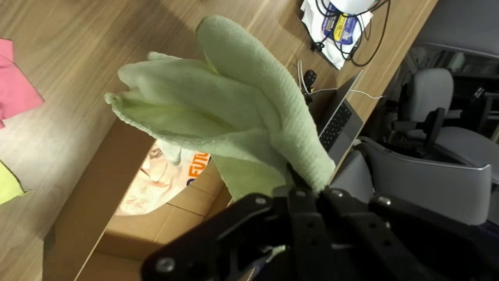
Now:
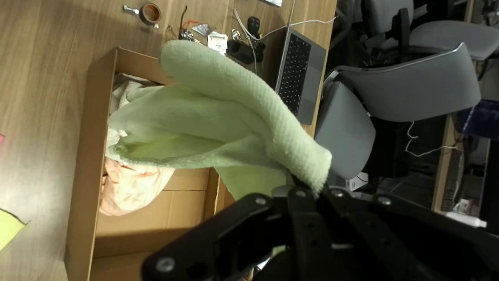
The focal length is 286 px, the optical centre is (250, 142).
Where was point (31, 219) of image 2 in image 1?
[32, 188]
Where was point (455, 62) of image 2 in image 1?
[475, 179]
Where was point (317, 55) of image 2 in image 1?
[353, 124]
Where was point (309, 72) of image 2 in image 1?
[340, 138]
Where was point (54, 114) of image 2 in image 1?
[99, 96]
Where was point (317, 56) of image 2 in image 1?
[353, 125]
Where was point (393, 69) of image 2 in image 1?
[416, 162]
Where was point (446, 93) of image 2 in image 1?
[456, 203]
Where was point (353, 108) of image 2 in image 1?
[362, 181]
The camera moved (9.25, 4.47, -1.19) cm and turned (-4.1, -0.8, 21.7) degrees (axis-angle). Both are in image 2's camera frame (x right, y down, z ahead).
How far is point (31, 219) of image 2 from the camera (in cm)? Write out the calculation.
In image 1: (32, 188)
Lens distortion: small
Corrected for the turn = (32, 188) rotated by (4.1, 0.8, -21.7) degrees = (70, 241)
Shift in x = 70 - 31 = 39 px
Pixels from centre = 70 - 250 = -180 px
Depth = (focal length * move right - pixels from centre * move ahead) / shift = (286 * 9.25 - (-180) * (-1.19)) / 39 = (2645.5 - 214.2) / 39 = 2431.3 / 39 = 62.3 cm
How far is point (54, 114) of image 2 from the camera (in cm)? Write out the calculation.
In image 1: (99, 96)
Lens distortion: small
Corrected for the turn = (99, 96) rotated by (4.1, 0.8, -21.7) degrees = (93, 134)
Shift in x = 93 - 54 = 39 px
Pixels from centre = 93 - 250 = -157 px
Depth = (focal length * move right - pixels from centre * move ahead) / shift = (286 * 9.25 - (-157) * (-1.19)) / 39 = (2645.5 - 186.83) / 39 = 2458.67 / 39 = 63.0 cm
